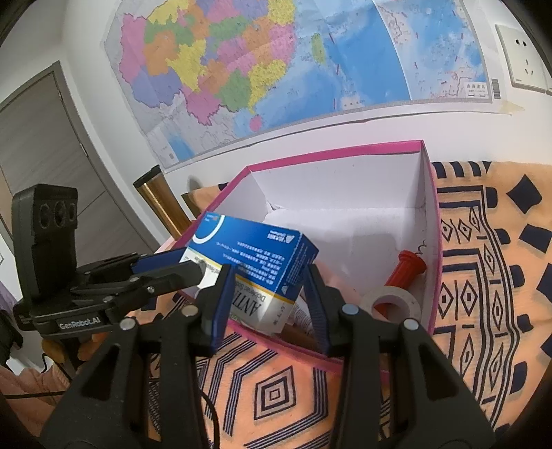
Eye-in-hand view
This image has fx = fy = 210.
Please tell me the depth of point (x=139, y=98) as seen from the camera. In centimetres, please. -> 51.7cm
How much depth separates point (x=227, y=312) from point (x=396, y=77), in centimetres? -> 10.7cm
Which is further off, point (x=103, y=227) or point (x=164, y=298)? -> point (x=103, y=227)
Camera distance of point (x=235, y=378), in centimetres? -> 19.0cm
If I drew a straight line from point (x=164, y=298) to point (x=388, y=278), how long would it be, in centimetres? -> 38.4cm
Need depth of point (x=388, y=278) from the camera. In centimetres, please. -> 20.6cm
